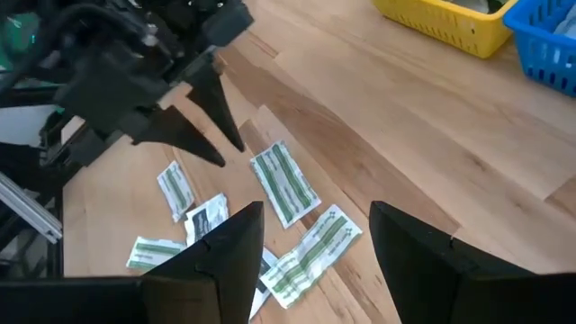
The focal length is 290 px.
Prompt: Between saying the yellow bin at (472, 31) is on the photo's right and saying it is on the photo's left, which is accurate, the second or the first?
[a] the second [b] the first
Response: b

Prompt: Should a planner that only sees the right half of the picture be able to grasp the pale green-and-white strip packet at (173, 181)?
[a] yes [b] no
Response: b

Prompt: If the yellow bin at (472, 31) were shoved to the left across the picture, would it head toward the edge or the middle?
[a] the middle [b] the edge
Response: a

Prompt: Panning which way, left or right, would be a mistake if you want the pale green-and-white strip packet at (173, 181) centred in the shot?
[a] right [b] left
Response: a

